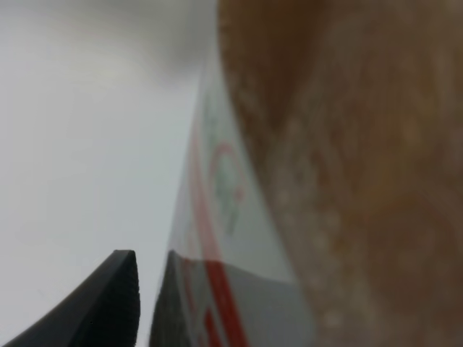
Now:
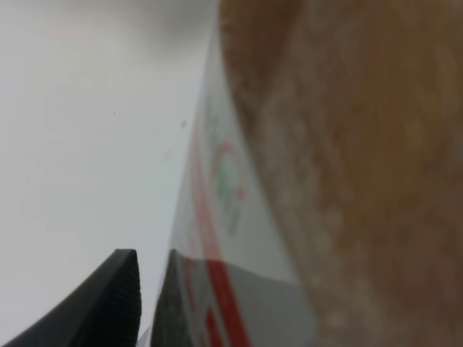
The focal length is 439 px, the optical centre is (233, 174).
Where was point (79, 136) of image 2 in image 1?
[110, 155]
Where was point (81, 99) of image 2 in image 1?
[113, 118]
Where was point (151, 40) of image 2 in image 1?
[180, 60]
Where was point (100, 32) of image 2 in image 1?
[132, 54]
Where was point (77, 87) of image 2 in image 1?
[109, 107]
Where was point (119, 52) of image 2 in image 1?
[149, 72]
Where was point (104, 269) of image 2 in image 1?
on the gripper
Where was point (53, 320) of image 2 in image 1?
on the gripper
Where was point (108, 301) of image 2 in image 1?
on the gripper
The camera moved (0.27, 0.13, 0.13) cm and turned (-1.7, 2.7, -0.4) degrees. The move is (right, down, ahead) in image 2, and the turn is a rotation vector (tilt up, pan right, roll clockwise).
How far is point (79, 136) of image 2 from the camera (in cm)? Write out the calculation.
Match in image 1: (110, 155)
Lens distortion: small
Without the rotation = (110, 155) rotated by (1.7, -2.7, 0.4) degrees = (87, 141)
Disparity in x = 87 - 79 = 8 px, too small to triangulate
Depth by eye: about 17.6 cm
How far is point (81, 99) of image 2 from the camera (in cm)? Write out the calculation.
Match in image 1: (113, 118)
Lens distortion: small
Without the rotation = (113, 118) rotated by (1.7, -2.7, 0.4) degrees = (90, 103)
Disparity in x = 90 - 81 = 9 px, too small to triangulate
Depth by eye: about 16.5 cm
